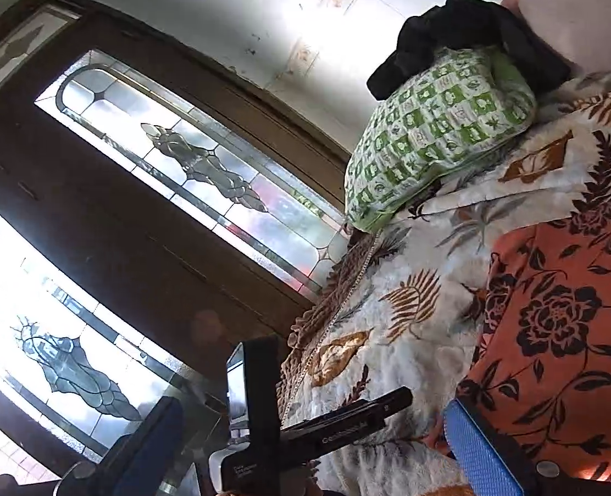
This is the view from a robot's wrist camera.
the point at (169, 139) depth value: 113 centimeters
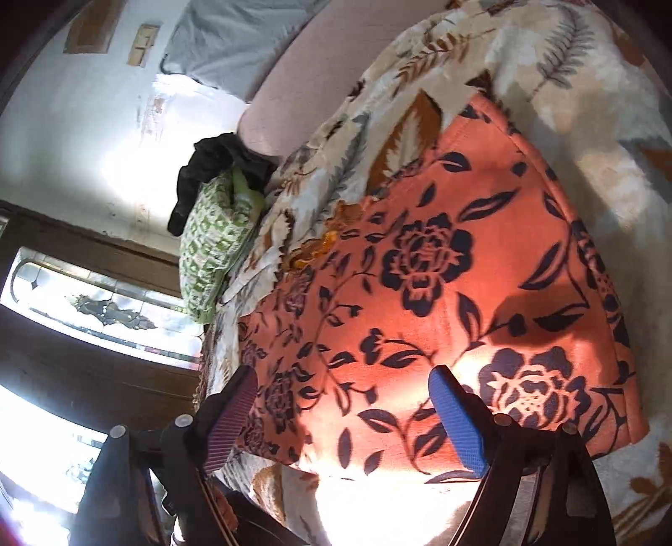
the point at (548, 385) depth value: 9 centimeters
